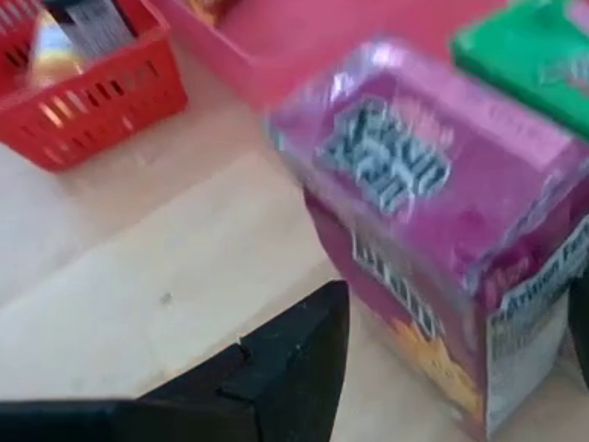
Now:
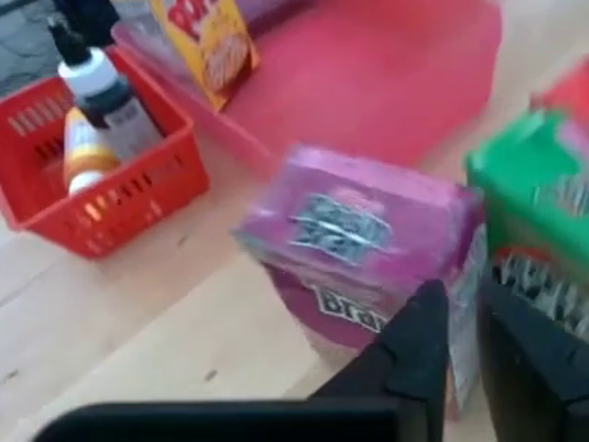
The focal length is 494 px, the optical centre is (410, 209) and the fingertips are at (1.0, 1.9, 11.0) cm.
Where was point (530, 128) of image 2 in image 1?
[534, 8]
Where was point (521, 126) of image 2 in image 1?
[523, 7]
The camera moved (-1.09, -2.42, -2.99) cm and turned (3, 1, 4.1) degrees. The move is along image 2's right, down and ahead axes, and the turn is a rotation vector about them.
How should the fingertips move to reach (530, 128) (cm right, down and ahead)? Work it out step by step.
Same point in image 1: (534, 8)
Lens distortion: small
Corrected for the turn = (534, 8) rotated by (-3, -1, -4.1) degrees = (509, 30)
Disparity in y = 30 - 128 = -98 px
Pixels from centre = 30 - 209 = -179 px
Depth = (focal length × move down - pixels from centre × move ahead) / disparity = (494 × (-2.42) - (-179) × (-2.99)) / (-98) = (-1195.48 - 535.21) / (-98) = -1730.69 / (-98) = 17.7 cm
Right of the camera = (x - centre x) × depth / focal length = (530 - 410) × 17.7 / 494 = 4.3 cm
Down from the camera = (y - centre y) × depth / focal length = (128 - 209) × 17.7 / 494 = -2.9 cm
Offset = (right, down, depth) - fingertips = (4.3, -2.9, 17.7) - (1.0, 1.9, 11.0) = (3.3, -4.8, 6.7) cm
Would the fingertips close on that exact spot? no
